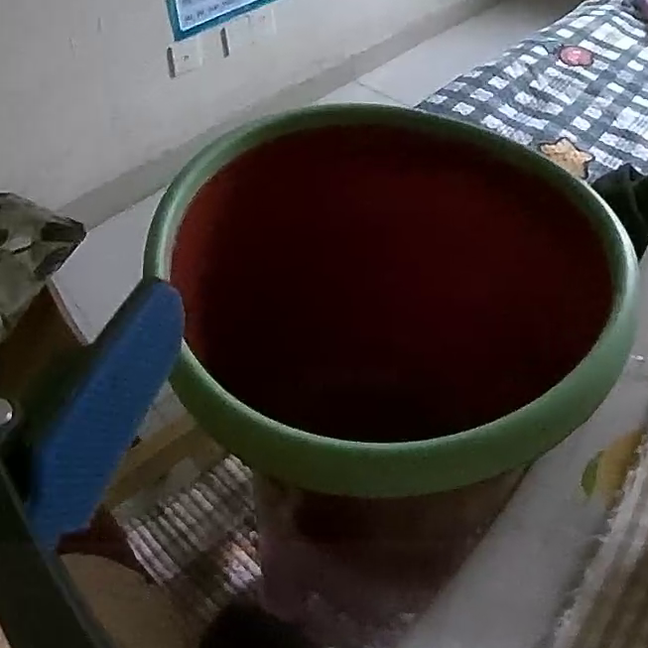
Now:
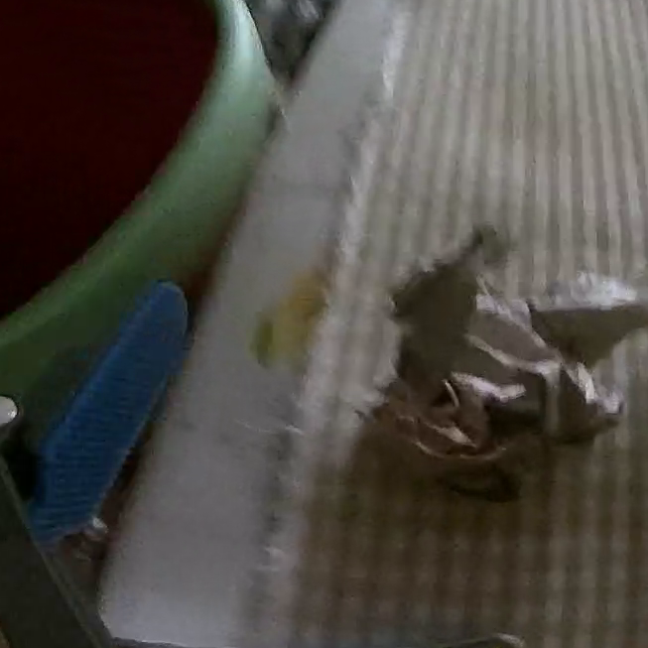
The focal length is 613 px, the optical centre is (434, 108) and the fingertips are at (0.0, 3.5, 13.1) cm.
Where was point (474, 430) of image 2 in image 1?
out of view
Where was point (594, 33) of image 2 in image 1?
out of view
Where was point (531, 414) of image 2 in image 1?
out of view
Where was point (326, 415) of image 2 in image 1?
[624, 534]
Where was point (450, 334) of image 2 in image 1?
out of view
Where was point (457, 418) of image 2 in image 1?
out of view
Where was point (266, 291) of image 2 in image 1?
[597, 444]
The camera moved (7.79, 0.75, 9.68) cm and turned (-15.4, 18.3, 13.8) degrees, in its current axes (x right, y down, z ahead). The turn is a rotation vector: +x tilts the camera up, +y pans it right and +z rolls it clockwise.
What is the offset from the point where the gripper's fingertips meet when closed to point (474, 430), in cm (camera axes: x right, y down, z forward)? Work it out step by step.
Match in image 1: out of view, so can't triangulate
Estimated depth: about 14.9 cm
Right of the camera: about 1.1 cm
Down from the camera: about 8.7 cm
From the fingertips = (right, down, depth) - fingertips = (1.1, 8.7, 14.9) - (0.0, 3.5, 13.1) = (1.1, 5.2, 1.8) cm
Between the fingers? no
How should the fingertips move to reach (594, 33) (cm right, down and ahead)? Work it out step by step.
Match in image 1: out of view, so can't triangulate
Estimated depth: about 32.6 cm
Right of the camera: about 8.8 cm
Down from the camera: about -4.1 cm
From the fingertips = (right, down, depth) - fingertips = (8.8, -4.1, 32.6) - (0.0, 3.5, 13.1) = (8.8, -7.6, 19.5) cm
Between the fingers? no
